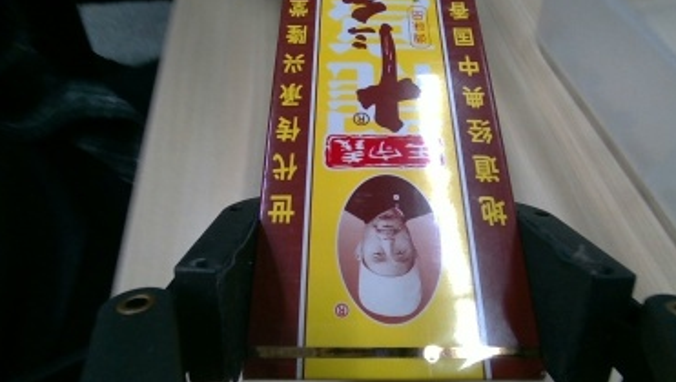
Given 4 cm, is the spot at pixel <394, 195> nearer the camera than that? no
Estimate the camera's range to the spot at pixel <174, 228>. about 0.162 m
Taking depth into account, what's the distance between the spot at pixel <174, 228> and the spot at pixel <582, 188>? about 0.165 m
